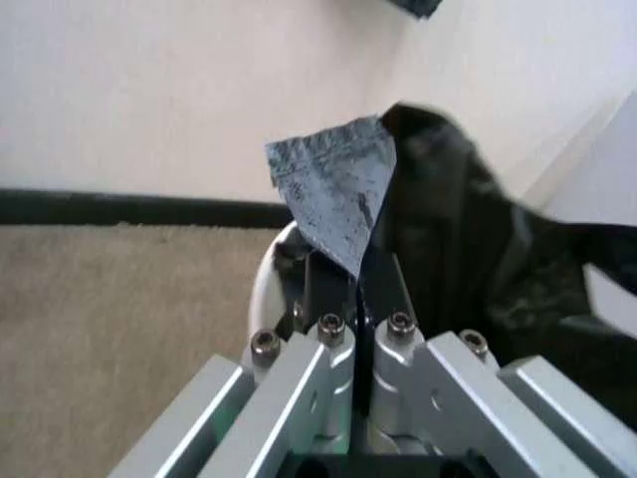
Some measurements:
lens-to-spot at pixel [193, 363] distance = 50.0 cm
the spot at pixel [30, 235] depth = 52.2 cm
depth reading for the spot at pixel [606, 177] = 90.8 cm
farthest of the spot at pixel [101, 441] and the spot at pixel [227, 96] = the spot at pixel [227, 96]
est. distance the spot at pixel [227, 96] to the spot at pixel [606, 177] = 103.1 cm
